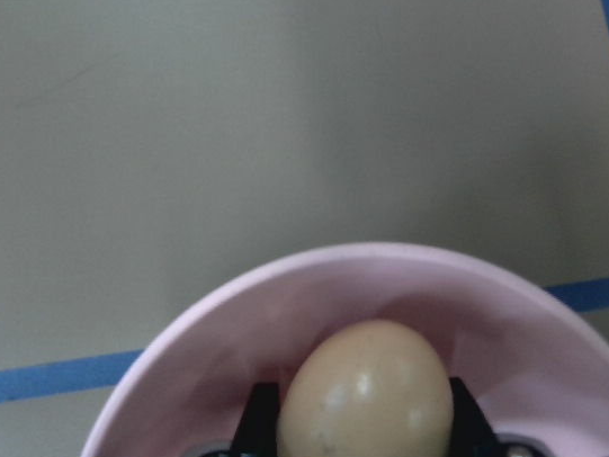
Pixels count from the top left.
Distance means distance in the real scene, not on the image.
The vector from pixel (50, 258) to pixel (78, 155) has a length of 3.6 cm.
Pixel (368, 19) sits 18.6 cm from the camera.
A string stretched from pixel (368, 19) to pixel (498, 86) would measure 5.2 cm.
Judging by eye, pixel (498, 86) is 18.3 cm from the camera.
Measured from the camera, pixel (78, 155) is 18.0 cm away.
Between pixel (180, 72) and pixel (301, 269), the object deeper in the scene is pixel (180, 72).
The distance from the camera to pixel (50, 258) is 17.5 cm.
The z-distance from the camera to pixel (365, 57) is 18.4 cm.
